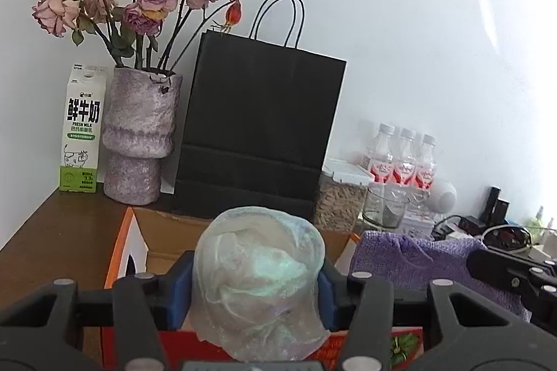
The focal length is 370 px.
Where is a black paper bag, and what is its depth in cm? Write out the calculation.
Pixel: (264, 103)
Edge pixels: (186, 119), (325, 148)
Size in pixels = sqrt((325 - 186)**2 + (148 - 119)**2) = 142 px
True size ~ 25.3 cm
Distance = focal length * true size / size in pixels = 370 * 25.3 / 142 = 65.9 cm
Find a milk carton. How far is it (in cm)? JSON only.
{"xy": [87, 80], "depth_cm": 60.8}
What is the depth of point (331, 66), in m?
0.63
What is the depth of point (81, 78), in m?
0.61
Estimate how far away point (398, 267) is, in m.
0.20
